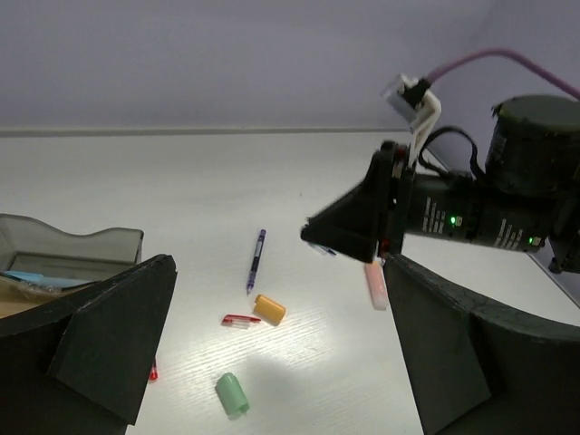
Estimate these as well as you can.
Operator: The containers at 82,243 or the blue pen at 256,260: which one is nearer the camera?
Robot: the containers
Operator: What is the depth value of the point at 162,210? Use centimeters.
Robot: 54.7 centimeters
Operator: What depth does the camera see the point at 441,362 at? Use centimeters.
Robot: 9.5 centimeters
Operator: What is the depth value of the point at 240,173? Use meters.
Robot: 0.658 meters
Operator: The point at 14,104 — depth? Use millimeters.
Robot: 561 millimeters
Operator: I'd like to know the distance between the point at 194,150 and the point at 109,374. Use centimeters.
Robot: 60.5 centimeters
